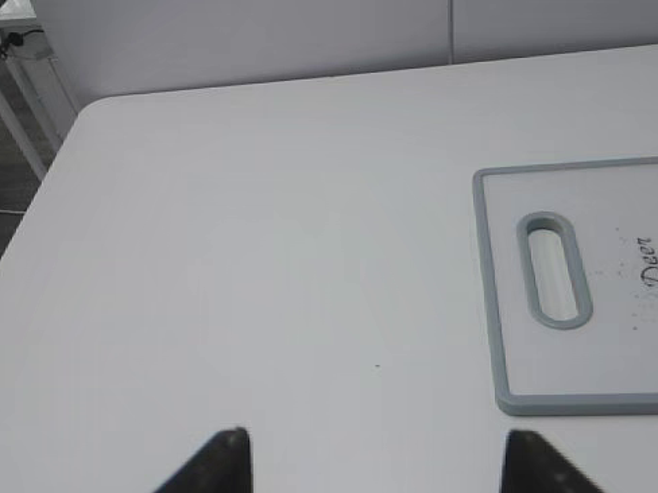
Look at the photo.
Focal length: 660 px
(1) If this photo were cropped to just its right half, would most of the handle survive the crop?
Solution: Yes.
(2) Which border of the frame, right or left, lies furthest from the handle?
Solution: Left.
